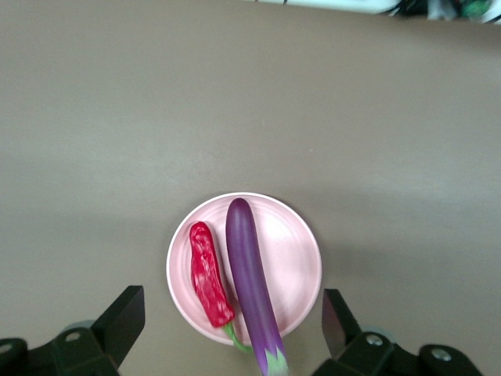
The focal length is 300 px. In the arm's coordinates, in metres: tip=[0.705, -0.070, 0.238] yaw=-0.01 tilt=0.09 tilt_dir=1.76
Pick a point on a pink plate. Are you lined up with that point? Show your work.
Pink plate: pixel (301, 259)
Going straight down, the gripper lands at: (248, 243)
Gap right in the picture ≈ 0.069 m
Gap up in the picture ≈ -0.028 m
Picture right, in the arm's axes = (cos(yaw), sin(yaw)) = (cos(-0.01), sin(-0.01)) = (1.000, -0.010)
Picture up, in the arm's axes = (-sin(yaw), cos(yaw)) = (0.010, 1.000)
Move = gap right * picture right + gap up * picture up = 0.069 * (1.000, -0.010) + (-0.028) * (0.010, 1.000) = (0.069, -0.029) m
New position = tip + move = (0.705, -0.070) + (0.069, -0.029) = (0.774, -0.099) m
Distance to move = sqrt(0.069^2 + (-0.029)^2) = 0.075 m
Lined up (within 0.02 m)? 0.075 >= 0.02, so no
